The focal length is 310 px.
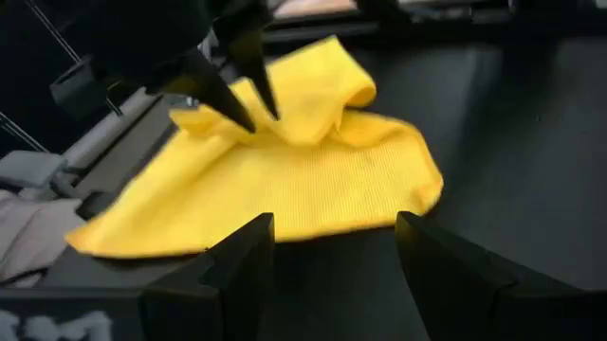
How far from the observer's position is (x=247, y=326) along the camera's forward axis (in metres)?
0.076

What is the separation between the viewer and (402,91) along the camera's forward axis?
288 millimetres

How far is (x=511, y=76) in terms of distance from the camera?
266 millimetres

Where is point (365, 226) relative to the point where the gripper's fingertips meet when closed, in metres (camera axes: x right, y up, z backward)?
(0.028, -0.017, -0.091)

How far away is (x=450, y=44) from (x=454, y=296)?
1.061ft

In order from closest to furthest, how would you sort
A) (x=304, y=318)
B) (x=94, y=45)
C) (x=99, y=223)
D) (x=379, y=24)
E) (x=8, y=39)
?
(x=94, y=45) < (x=304, y=318) < (x=99, y=223) < (x=379, y=24) < (x=8, y=39)

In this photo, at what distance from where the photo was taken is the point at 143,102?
2176mm

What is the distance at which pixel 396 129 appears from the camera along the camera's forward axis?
237 millimetres

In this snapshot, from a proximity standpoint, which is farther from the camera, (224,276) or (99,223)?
(99,223)

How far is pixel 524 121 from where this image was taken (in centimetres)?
22.8

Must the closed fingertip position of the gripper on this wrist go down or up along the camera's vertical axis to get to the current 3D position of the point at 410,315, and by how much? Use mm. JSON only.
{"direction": "down", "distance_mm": 56}

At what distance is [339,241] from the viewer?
199 millimetres

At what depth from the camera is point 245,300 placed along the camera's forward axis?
73mm

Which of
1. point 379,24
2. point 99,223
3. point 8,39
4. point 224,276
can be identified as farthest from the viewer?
point 8,39

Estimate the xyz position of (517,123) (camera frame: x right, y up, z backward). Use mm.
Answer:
(159, 37, -229)

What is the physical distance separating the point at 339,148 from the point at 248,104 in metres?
0.097

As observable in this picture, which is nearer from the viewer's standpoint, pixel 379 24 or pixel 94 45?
pixel 94 45

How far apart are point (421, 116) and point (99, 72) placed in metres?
0.232

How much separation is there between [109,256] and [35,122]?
213.8cm

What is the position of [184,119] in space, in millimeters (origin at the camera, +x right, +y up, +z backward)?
(-114, 50, -290)

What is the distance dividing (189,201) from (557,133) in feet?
0.904

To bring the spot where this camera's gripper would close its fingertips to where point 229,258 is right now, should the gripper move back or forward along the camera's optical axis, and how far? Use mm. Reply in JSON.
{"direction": "back", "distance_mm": 39}

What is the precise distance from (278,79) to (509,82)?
0.662 feet

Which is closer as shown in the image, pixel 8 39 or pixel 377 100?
pixel 377 100

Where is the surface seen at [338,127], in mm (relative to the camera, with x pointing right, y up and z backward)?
(26, 36, -246)

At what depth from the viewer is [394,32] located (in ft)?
1.110

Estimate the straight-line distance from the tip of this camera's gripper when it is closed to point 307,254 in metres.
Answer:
0.095
